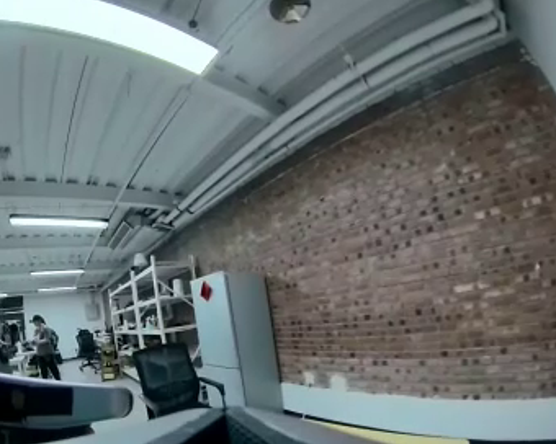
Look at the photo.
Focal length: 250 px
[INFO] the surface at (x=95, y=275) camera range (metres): 4.06
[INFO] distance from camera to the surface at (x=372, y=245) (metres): 1.82
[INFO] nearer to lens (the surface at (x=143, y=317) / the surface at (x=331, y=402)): surface at (x=331, y=402)
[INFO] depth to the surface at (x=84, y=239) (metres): 3.50
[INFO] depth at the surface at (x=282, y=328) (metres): 2.21
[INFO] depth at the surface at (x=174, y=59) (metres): 1.20
